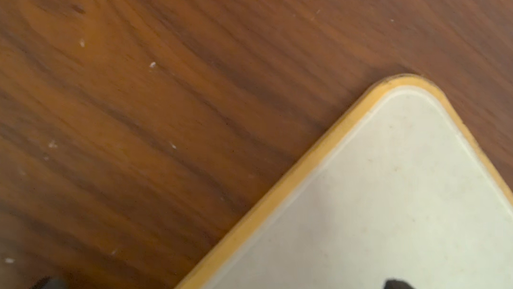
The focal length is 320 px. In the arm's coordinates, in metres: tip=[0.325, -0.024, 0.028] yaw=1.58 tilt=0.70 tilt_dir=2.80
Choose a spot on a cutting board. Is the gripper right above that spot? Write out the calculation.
Cutting board: at (394, 201)
Spot straight below the gripper: (212, 269)
Error right in the picture ≈ 0.076 m
Error up in the picture ≈ 0.018 m
Picture right, in the arm's axes = (cos(yaw), sin(yaw)) = (cos(1.58), sin(1.58)) = (-0.009, 1.000)
Picture up, in the arm's axes = (-sin(yaw), cos(yaw)) = (-1.000, -0.009)
Move = error right * picture right + error up * picture up = 0.076 * (-0.009, 1.000) + 0.018 * (-1.000, -0.009) = (-0.019, 0.076) m
New position = tip + move = (0.325, -0.024) + (-0.019, 0.076) = (0.306, 0.052) m
Length of the move = sqrt((-0.019)^2 + 0.076^2) = 0.078 m
Lined up (within 0.02 m)? 0.078 >= 0.02, so no
